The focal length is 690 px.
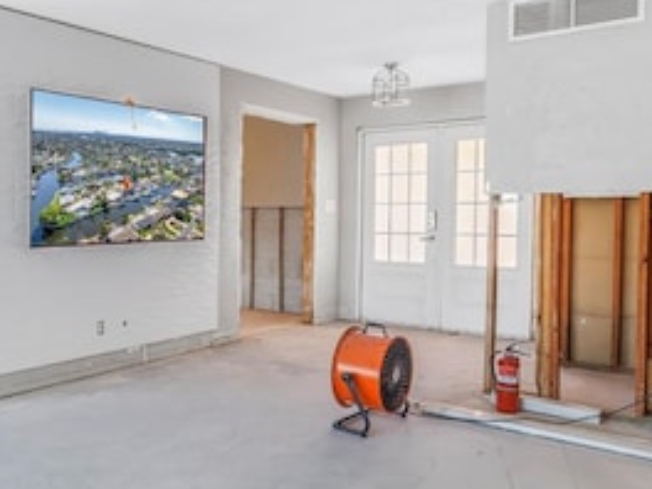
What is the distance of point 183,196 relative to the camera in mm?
5971

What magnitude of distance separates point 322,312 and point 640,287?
396cm

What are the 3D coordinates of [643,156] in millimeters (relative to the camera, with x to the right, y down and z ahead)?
(1815, -526, 4771)

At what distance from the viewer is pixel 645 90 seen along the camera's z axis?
474 centimetres

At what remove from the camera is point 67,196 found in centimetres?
483

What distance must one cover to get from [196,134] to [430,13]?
214 centimetres

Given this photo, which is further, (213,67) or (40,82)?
(213,67)

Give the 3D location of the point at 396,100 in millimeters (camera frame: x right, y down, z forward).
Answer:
(595, -1392, 7020)

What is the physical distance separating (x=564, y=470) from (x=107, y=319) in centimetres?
336

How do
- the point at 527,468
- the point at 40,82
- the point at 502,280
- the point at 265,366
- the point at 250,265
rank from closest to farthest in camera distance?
the point at 527,468 < the point at 40,82 < the point at 265,366 < the point at 502,280 < the point at 250,265

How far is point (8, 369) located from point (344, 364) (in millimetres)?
2362

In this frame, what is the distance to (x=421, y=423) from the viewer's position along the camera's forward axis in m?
4.65

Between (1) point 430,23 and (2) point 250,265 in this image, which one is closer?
(1) point 430,23

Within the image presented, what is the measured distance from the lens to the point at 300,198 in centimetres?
882

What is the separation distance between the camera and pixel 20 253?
4.60 metres

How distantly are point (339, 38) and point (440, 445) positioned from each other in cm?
329

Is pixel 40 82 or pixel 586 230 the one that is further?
pixel 586 230

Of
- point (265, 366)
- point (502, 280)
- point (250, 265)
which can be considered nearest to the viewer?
point (265, 366)

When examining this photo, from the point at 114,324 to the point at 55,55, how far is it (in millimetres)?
2222

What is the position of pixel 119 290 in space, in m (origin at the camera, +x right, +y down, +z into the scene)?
(-1.74, 0.39, 5.54)

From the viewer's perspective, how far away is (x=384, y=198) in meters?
8.32

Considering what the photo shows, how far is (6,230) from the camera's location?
4.48 m

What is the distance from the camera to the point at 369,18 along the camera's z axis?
5.28m
